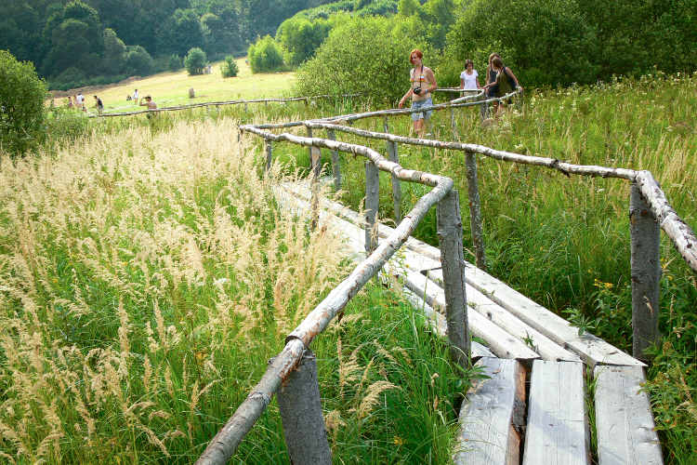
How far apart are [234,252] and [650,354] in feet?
8.93

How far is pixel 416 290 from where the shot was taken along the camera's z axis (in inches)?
159

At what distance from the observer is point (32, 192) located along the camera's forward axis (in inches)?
208

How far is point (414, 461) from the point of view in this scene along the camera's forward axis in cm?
234

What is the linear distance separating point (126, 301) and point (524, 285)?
3.21 meters

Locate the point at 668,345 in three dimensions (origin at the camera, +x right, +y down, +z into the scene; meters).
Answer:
(1.67, 0.59, 2.56)

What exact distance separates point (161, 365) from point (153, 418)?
29 cm

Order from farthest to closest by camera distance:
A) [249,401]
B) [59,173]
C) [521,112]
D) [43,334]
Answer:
[521,112] → [59,173] → [43,334] → [249,401]

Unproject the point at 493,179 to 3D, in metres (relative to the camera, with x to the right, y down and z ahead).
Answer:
(1.59, -0.58, 5.37)

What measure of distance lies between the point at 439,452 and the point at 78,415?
1.75 metres

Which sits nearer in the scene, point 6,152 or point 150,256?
point 150,256

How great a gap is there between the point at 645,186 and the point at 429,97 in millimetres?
7921

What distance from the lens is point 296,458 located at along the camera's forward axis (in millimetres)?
1460

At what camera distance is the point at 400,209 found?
19.4ft

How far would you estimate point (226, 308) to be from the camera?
7.72 ft

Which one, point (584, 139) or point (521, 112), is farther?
point (521, 112)

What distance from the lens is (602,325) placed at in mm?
3551

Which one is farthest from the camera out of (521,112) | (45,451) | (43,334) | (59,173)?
(521,112)

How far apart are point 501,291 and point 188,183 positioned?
12.4 feet

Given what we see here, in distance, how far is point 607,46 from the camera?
62.4 ft

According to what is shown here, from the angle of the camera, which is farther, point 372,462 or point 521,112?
point 521,112

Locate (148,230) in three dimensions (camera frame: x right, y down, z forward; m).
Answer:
(-1.91, -0.02, 4.70)

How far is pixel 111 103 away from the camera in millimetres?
67375
